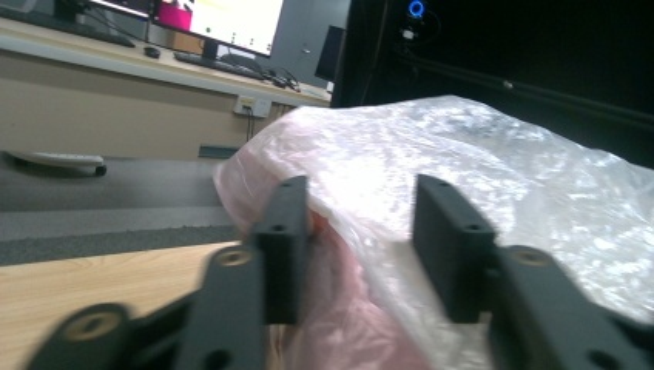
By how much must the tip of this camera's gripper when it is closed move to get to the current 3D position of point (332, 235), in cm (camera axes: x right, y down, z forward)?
(-0.8, 1.0, 0.1)

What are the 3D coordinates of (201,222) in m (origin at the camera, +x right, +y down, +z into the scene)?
(-0.639, 0.190, 1.685)

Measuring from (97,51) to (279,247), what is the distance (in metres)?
1.45

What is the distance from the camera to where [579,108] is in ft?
3.12

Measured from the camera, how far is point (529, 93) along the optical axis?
1048 mm

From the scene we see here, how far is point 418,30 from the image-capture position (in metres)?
1.43

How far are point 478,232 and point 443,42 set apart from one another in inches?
58.11

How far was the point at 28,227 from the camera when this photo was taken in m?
1.30

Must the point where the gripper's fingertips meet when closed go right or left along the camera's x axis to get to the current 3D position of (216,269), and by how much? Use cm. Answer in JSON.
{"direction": "left", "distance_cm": 3.3}

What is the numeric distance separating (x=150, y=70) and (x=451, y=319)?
4.793 feet

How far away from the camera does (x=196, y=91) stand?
1412 mm

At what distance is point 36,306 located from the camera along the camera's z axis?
0.38m

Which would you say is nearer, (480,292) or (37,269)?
(480,292)

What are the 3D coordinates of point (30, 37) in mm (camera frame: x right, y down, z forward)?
(-954, -472, 1067)

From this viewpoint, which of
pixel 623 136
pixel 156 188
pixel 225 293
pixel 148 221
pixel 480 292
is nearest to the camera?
pixel 225 293

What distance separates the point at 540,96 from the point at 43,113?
1665mm

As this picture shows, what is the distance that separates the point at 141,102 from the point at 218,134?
34.4 cm

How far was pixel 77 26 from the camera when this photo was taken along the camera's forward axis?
137.4 cm

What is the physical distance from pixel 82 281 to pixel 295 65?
191.08 inches

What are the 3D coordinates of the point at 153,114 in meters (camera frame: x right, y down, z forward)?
(-0.714, -0.288, 1.364)

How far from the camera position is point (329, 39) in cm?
225.3

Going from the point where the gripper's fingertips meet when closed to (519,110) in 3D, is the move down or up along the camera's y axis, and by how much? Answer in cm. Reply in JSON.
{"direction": "up", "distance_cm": 25.3}

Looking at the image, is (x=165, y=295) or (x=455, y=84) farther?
(x=455, y=84)

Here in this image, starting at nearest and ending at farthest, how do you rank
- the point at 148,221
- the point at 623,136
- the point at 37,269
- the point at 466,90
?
the point at 37,269, the point at 623,136, the point at 466,90, the point at 148,221

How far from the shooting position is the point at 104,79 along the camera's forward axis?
1.22 metres

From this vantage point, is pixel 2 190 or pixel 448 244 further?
pixel 2 190

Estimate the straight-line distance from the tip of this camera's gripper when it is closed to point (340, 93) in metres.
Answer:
1.45
